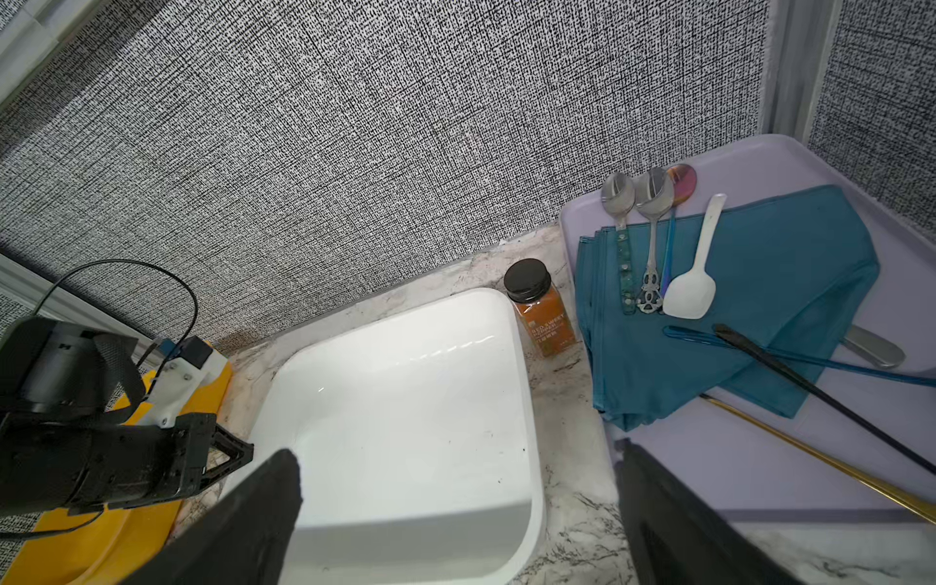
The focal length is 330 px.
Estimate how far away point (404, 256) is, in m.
0.604
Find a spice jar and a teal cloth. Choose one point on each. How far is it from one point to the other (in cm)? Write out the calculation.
Spice jar: at (540, 309), depth ≈ 31.7 cm
Teal cloth: at (760, 284), depth ≈ 30.3 cm
Offset across the image ≈ 20.3 cm
Depth offset = 31.7 - 30.3 = 1.4 cm
Distance = √(offset across the image² + depth offset²) = √(20.3² + 1.4²) = 20.3 cm
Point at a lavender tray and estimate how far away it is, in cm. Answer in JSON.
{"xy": [760, 162], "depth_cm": 39.4}
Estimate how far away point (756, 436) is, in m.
0.247
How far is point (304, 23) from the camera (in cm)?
39.0
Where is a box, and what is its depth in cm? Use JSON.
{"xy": [405, 405], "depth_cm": 37.6}
